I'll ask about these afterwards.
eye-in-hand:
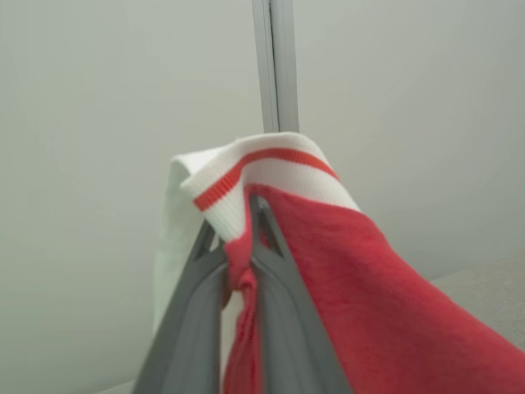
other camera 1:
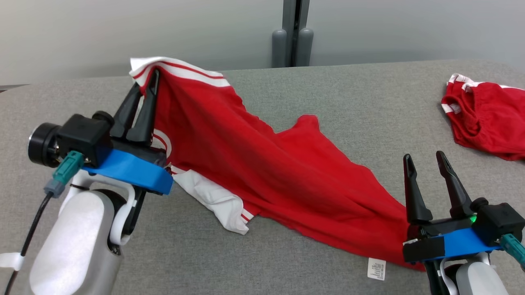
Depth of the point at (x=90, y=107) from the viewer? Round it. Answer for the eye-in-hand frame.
52 cm

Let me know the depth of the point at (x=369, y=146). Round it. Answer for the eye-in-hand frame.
69 cm

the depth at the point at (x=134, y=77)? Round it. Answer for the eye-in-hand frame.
53 cm

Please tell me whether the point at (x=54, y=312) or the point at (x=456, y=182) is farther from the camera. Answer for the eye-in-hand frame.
The point at (x=456, y=182)

